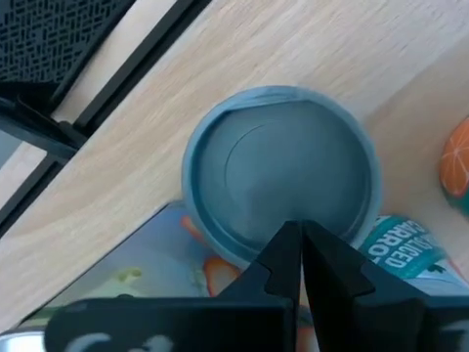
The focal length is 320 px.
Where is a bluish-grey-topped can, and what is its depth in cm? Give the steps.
Position in the image: (280, 165)
Edge pixels: (182, 190), (374, 153)
Apparent span = √((374 − 182)² + (190 − 153)²) = 196 px
True span ≈ 6.6 cm
Distance from the camera = focal length × true span ÷ apparent span = 320 × 6.6 ÷ 196 = 10.8 cm
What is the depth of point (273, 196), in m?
0.113
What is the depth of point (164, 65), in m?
0.154
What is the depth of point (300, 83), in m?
0.148
